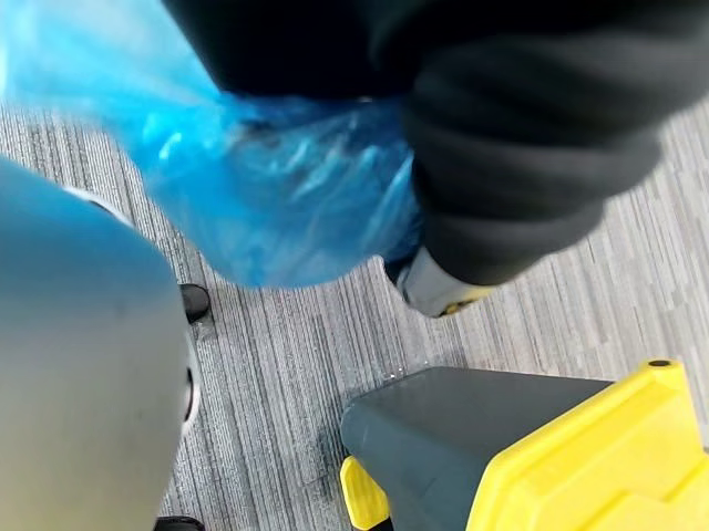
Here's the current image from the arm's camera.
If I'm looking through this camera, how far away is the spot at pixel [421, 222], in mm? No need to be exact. 81
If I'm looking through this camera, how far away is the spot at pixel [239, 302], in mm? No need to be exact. 583
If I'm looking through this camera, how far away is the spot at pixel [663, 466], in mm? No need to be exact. 296
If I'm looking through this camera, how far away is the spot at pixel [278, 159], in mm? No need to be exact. 75
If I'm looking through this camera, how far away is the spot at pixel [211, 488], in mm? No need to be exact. 533
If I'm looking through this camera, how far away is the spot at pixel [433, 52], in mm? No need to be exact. 52
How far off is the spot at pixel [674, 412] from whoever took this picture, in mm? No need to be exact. 320
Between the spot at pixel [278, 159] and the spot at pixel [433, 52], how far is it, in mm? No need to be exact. 39
